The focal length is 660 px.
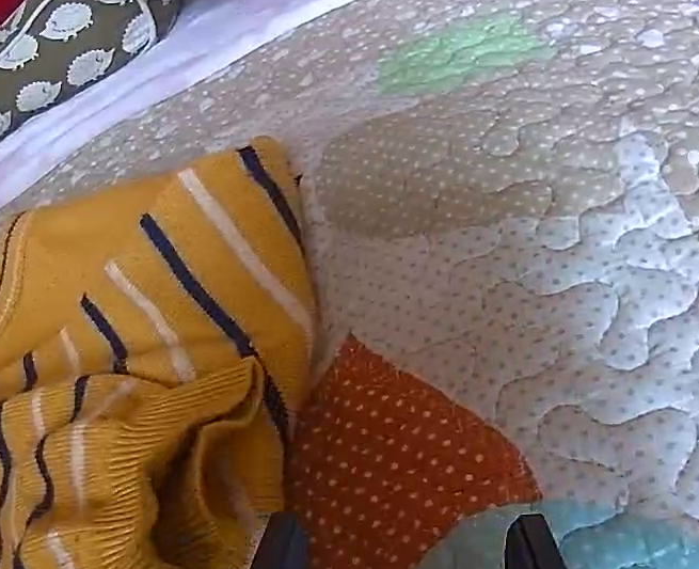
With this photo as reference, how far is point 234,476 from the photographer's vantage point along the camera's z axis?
17.1 cm

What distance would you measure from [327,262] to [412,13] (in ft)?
0.62

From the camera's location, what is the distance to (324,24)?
38.5 centimetres

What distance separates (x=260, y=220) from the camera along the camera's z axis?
0.729ft

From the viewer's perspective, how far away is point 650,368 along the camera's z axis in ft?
0.51

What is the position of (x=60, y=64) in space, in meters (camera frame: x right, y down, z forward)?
(-0.237, -0.184, 0.482)

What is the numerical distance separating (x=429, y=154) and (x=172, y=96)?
8.96 inches

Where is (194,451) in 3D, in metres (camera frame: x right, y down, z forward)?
(-0.042, 0.044, 0.171)

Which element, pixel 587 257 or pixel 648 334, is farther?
pixel 587 257

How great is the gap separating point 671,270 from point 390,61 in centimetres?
18.8

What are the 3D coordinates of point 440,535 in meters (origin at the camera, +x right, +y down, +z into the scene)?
(0.022, 0.061, 0.152)

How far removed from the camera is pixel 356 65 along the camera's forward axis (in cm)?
32.4

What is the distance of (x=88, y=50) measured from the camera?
0.48 meters

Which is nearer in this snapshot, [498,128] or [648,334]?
[648,334]

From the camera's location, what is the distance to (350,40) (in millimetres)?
350

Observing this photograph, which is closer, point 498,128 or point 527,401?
point 527,401

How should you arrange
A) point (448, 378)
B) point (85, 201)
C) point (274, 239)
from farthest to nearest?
point (85, 201)
point (274, 239)
point (448, 378)

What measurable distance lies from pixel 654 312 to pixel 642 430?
0.04 metres

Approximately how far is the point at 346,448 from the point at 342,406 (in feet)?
0.05

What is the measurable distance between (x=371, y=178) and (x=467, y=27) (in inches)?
4.73

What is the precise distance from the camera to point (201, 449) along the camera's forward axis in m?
0.17

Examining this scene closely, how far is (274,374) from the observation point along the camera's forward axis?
190mm

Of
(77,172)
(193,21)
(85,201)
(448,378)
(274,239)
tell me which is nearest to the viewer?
(448,378)
